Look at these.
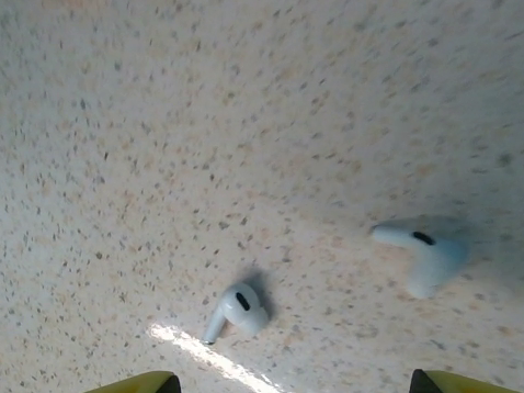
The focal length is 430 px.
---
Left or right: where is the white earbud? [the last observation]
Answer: right
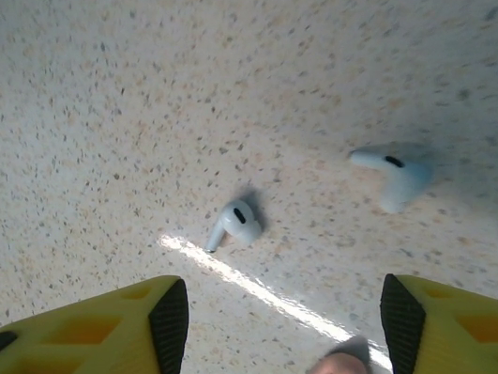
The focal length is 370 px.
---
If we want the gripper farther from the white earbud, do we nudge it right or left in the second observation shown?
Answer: left
